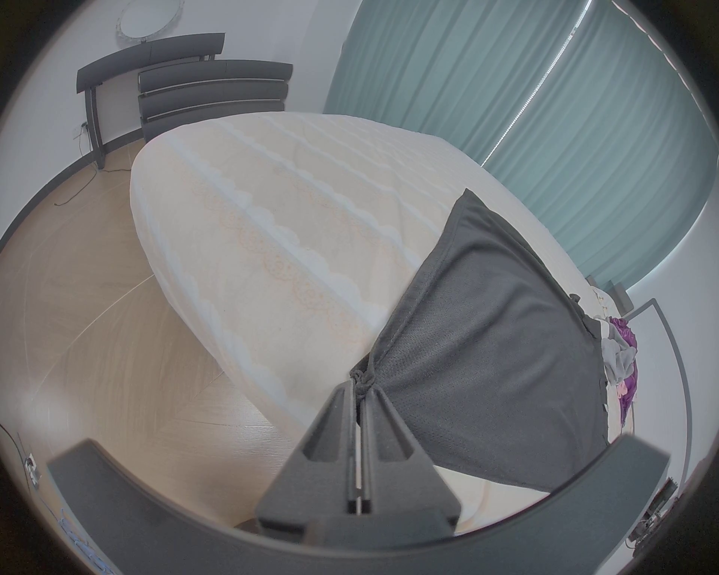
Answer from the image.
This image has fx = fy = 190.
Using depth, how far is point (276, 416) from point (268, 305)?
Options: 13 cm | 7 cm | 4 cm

7 cm

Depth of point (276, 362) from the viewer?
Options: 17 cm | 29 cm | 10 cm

10 cm

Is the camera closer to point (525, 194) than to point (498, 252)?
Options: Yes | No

No

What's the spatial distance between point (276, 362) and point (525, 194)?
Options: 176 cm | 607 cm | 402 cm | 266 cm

176 cm

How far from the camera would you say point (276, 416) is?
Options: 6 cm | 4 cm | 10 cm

10 cm

